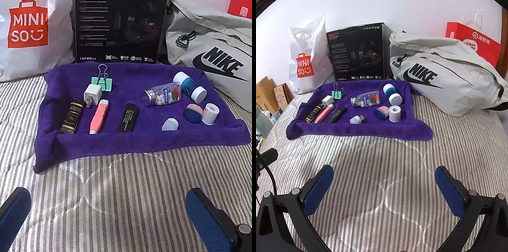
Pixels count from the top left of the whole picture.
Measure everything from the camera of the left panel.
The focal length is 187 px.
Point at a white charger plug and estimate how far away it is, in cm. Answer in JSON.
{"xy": [92, 94], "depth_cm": 32.3}
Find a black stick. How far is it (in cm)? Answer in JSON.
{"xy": [128, 118], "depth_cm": 30.5}
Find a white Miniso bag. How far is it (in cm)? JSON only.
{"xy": [23, 16], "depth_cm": 28.2}
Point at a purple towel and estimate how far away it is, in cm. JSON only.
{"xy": [142, 142], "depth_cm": 26.2}
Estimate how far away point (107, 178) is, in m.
0.250
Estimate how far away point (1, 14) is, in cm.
28.1
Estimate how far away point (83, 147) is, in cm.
25.8
